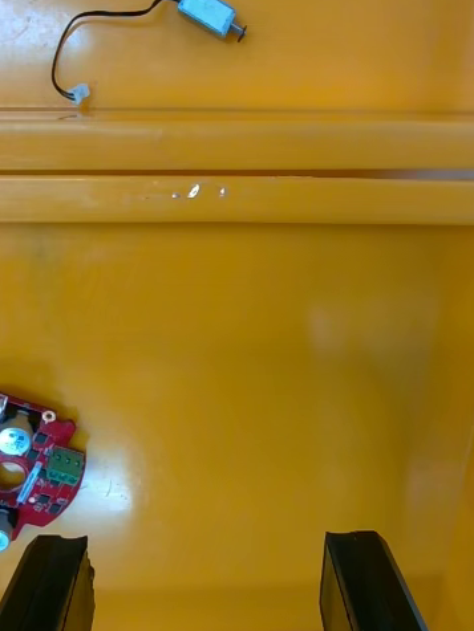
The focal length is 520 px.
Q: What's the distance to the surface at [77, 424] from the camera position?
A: ~26.4 centimetres
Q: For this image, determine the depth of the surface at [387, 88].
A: ~22.3 centimetres
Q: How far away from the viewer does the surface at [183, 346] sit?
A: ~25.5 centimetres
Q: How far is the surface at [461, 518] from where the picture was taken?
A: ~30.5 centimetres
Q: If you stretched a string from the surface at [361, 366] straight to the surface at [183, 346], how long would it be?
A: ~9.1 centimetres
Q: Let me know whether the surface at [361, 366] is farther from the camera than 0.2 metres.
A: Yep
